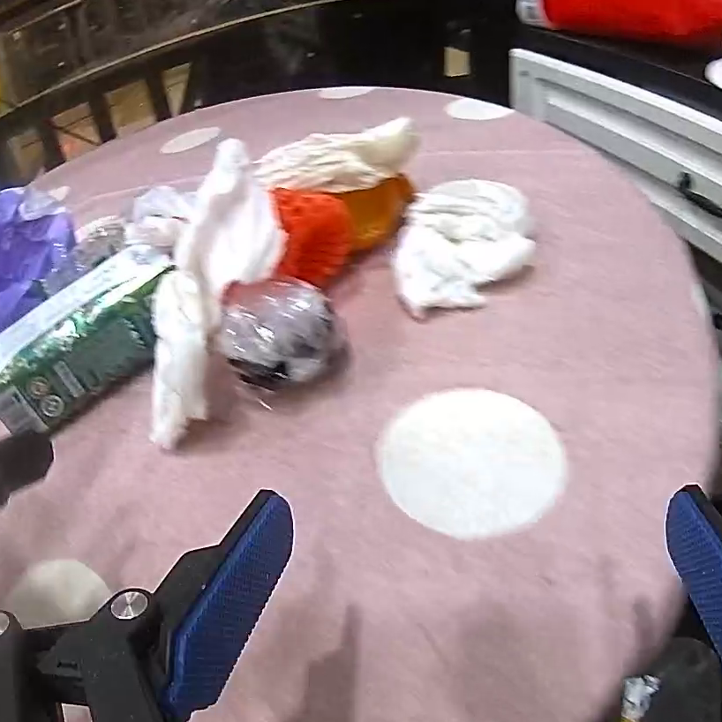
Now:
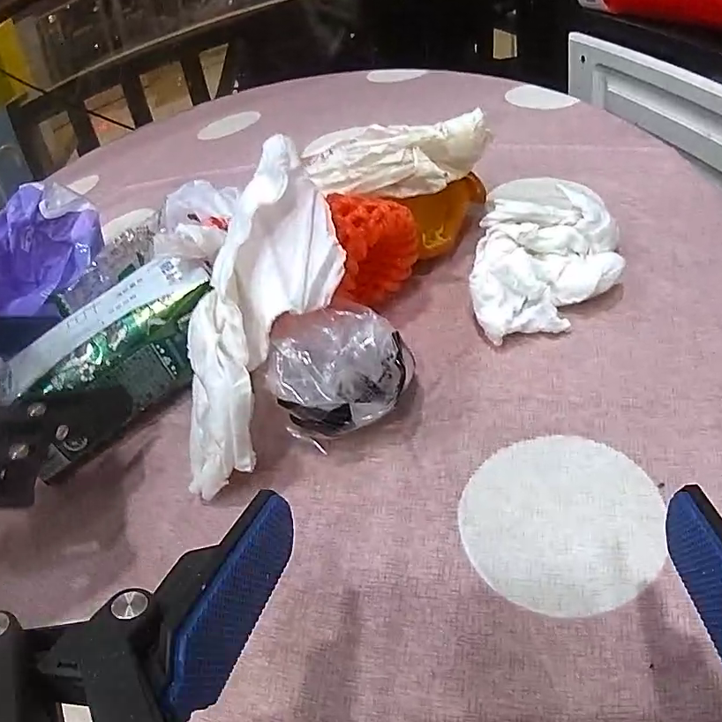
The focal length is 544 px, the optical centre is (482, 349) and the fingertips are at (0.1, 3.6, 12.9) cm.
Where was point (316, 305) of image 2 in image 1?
[260, 277]
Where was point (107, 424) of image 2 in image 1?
[81, 393]
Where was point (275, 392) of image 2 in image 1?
[226, 352]
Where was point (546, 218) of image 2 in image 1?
[462, 208]
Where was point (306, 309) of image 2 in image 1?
[252, 280]
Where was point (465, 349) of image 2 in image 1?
[391, 321]
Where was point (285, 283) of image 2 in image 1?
[235, 261]
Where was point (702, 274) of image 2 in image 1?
[607, 255]
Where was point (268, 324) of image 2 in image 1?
[220, 293]
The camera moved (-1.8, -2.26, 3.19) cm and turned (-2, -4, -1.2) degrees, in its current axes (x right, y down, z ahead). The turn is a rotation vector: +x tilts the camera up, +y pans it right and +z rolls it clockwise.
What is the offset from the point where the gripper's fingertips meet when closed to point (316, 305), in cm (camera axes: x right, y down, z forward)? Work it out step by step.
In image 1: (260, 277)
Lens distortion: too large to triangulate
Estimated depth: about 16.9 cm
Right of the camera: about -5.4 cm
Down from the camera: about -1.4 cm
Offset = (right, down, depth) - fingertips = (-5.4, -1.4, 16.9) - (0.1, 3.6, 12.9) = (-5.5, -5.0, 4.0) cm
If I closed now, would that point be between the fingertips? no
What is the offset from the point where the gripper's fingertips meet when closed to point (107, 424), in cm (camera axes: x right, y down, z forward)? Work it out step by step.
In image 1: (81, 393)
Lens distortion: too large to triangulate
Estimated depth: about 17.4 cm
Right of the camera: about -14.7 cm
Down from the camera: about 3.0 cm
Offset = (right, down, depth) - fingertips = (-14.7, 3.0, 17.4) - (0.1, 3.6, 12.9) = (-14.8, -0.6, 4.5) cm
If I closed now, would that point be between the fingertips? no
